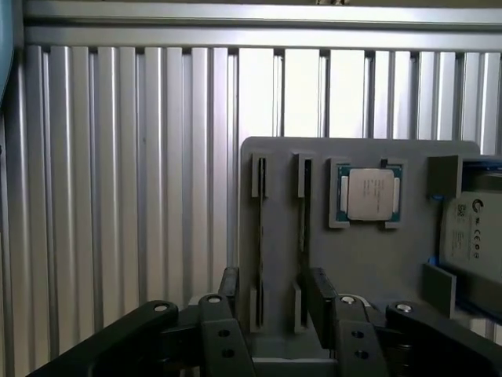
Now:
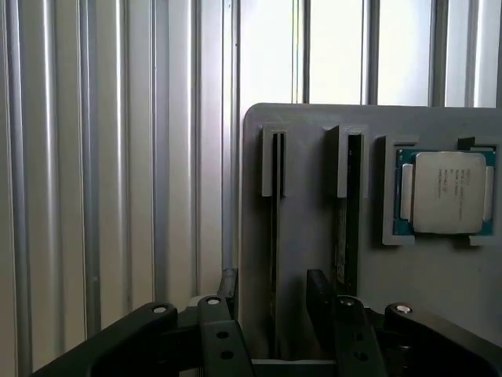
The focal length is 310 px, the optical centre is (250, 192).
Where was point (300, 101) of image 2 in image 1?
[278, 134]
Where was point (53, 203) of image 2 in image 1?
[116, 201]
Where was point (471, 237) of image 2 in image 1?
[386, 223]
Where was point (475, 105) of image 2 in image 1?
[394, 137]
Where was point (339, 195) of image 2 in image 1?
[299, 196]
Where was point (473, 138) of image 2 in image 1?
[386, 160]
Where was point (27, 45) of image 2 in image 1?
[100, 99]
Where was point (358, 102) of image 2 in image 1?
[315, 135]
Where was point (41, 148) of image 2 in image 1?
[108, 166]
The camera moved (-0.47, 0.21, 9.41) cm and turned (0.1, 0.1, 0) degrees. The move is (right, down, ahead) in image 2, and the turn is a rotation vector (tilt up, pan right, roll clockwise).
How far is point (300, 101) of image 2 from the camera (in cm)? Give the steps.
In image 1: (278, 134)
Lens distortion: small
Corrected for the turn = (278, 134) rotated by (-0.1, -0.1, 0) degrees = (277, 135)
Parallax in y = 135 - 101 = 34 px
Pixels from centre = 135 - 192 = -57 px
Depth = (focal length * move down - pixels from centre * move ahead) / parallax = (310 * 0.21 - (-57) * 9.41) / 34 = (65.1 - (-536.37)) / 34 = 601.47 / 34 = 17.7 cm
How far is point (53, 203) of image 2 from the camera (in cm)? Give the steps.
In image 1: (116, 201)
Lens distortion: small
Corrected for the turn = (116, 201) rotated by (-0.1, -0.1, 0) degrees = (115, 202)
Parallax in x = 115 - 53 = 62 px
Pixels from centre = 115 - 250 = -135 px
Depth = (focal length * move right - pixels from centre * move ahead) / parallax = (310 * (-0.47) - (-135) * 9.41) / 62 = (-145.7 - (-1270.35)) / 62 = 1124.65 / 62 = 18.1 cm
